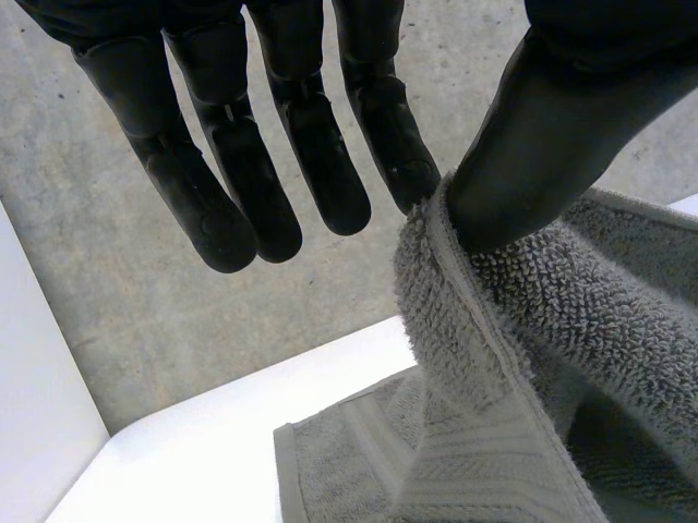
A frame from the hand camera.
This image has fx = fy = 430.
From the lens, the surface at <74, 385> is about 23.2 inches away.
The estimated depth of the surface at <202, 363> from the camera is 25.7 inches.
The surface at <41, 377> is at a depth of 20.8 inches.
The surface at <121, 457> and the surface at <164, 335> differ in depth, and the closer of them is the surface at <121, 457>.
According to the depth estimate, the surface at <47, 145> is 23.2 inches from the camera.
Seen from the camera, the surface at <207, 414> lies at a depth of 21.9 inches.
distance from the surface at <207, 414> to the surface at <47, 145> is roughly 17.1 inches
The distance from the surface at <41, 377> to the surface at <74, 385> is 2.6 inches.
